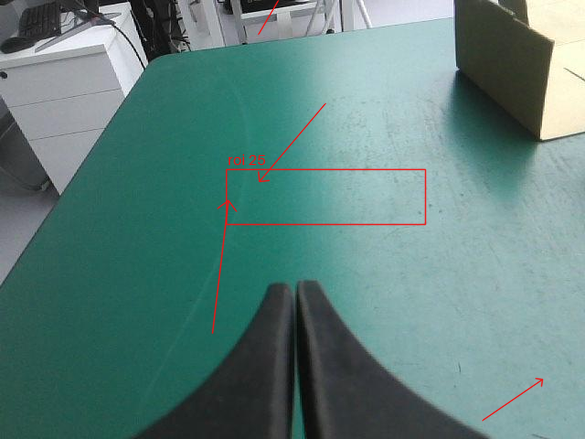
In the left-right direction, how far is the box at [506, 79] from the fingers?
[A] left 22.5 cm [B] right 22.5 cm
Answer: B
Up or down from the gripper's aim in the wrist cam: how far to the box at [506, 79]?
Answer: up 1.9 cm
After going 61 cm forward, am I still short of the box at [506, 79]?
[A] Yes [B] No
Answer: B
